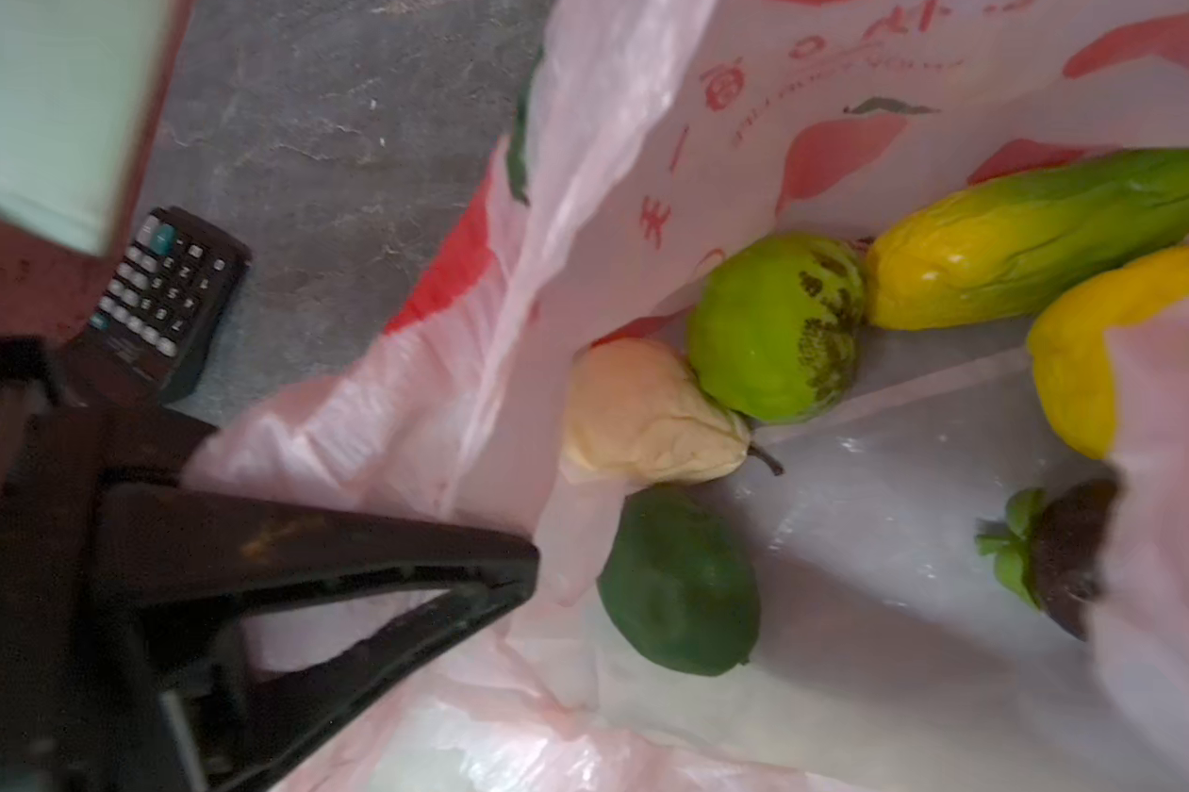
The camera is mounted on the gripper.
1. Quick one: depth of the light green fruit at pixel <773, 326> in inches? A rough figure will do. Return JSON.
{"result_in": 10}
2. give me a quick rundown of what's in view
A thin pinkish plastic bag with red printing lies with several fruit- or vegetable-like items inside, in greens, yellows, pale peach and dark purple-brown. A black gripper finger reaches in from the left. Behind it there's a dark keypad device, maybe a calculator, on a grey surface.
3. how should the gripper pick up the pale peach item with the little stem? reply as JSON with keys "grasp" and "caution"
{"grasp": "close gently around the rounded body, not the stem", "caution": "it sits against its neighbours and the bag film, so avoid pinching those"}
4. the light green fruit at pixel <773, 326>, width
I need it in inches. A rough figure will do. Return JSON.
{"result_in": 3}
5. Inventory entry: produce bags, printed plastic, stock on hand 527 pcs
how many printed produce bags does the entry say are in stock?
The entry lists 527 pcs in stock.
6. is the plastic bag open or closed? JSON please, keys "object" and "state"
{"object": "plastic bag", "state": "open"}
